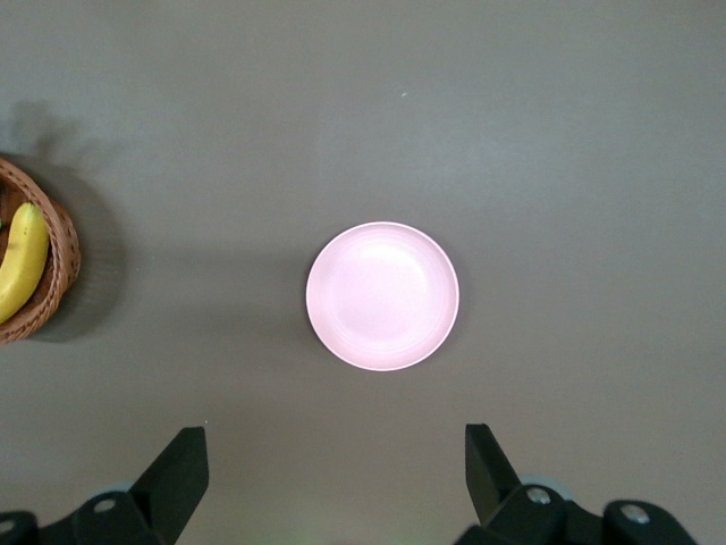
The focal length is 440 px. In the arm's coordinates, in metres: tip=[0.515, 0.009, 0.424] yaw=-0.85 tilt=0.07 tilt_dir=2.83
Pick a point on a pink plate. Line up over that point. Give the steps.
Pink plate: at (381, 283)
Where the gripper would land: (374, 271)
Offset right in the picture ≈ 0.010 m
Offset up in the picture ≈ -0.016 m
Picture right, in the arm's axes = (cos(yaw), sin(yaw)) = (cos(-0.85), sin(-0.85)) = (0.660, -0.751)
Picture up, in the arm's axes = (-sin(yaw), cos(yaw)) = (0.751, 0.660)
Move = offset right × picture right + offset up × picture up = 0.010 × (0.660, -0.751) + (-0.016) × (0.751, 0.660) = (-0.005, -0.018) m
Target = tip + move = (0.515, 0.009) + (-0.005, -0.018) = (0.510, -0.009) m
Distance to move = √((-0.005)² + (-0.018)²) = 0.019 m
Lined up before moving (within 0.02 m)? 0.019 < 0.02, so yes
